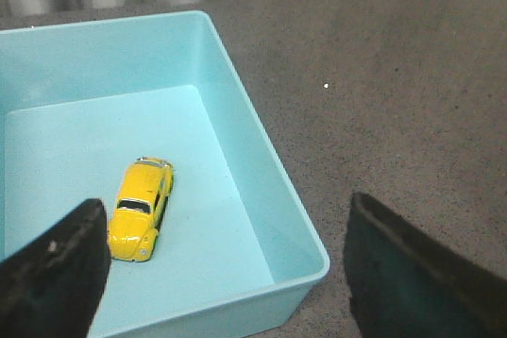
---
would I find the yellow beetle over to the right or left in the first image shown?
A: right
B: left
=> B
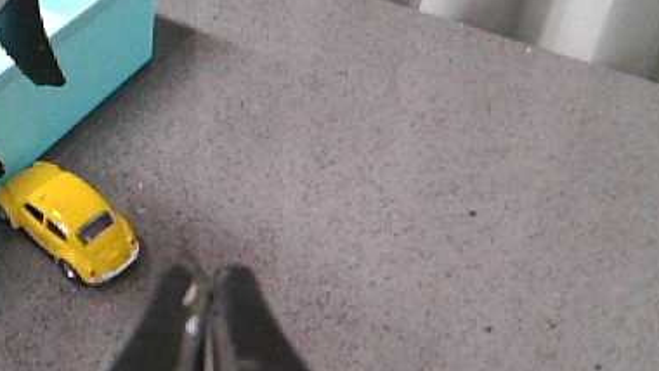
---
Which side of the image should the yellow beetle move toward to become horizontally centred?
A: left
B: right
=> B
